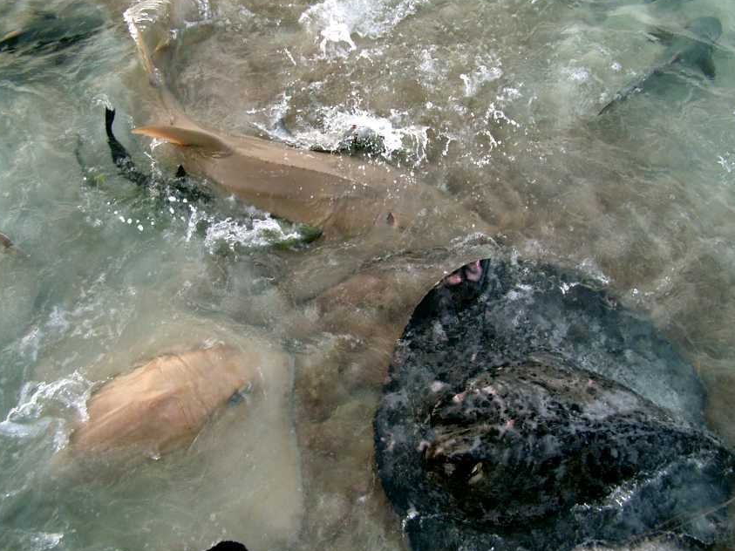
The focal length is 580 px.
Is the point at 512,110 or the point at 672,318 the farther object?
the point at 512,110

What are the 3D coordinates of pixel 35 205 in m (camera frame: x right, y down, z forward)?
(-2.75, -0.58, 4.83)

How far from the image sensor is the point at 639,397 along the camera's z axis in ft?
11.4

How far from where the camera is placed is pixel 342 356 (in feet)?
13.8

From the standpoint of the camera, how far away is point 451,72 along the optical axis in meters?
5.76

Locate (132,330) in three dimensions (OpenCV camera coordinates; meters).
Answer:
(-1.71, 0.40, 4.23)

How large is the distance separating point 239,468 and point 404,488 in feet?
3.52

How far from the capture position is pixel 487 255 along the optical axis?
4620 millimetres

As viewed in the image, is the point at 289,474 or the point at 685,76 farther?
the point at 685,76

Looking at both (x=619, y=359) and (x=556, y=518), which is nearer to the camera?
(x=556, y=518)

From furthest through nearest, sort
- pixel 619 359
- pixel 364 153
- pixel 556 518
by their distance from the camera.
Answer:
pixel 364 153 > pixel 619 359 > pixel 556 518

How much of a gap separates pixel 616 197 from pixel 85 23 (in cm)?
574

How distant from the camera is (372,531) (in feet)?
11.5

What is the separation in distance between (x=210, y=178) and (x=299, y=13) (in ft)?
8.55

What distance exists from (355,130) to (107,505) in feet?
11.6

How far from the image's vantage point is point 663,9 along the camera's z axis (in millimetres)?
6827

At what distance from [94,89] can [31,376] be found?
307 centimetres

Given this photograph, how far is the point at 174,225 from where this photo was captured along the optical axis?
4.86m

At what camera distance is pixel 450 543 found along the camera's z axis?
11.0ft

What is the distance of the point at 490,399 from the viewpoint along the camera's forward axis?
3286mm

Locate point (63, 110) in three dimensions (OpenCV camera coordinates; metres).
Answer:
(-2.88, -1.56, 5.53)

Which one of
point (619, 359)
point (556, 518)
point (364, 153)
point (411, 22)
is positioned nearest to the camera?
point (556, 518)

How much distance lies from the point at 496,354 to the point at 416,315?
2.06 ft
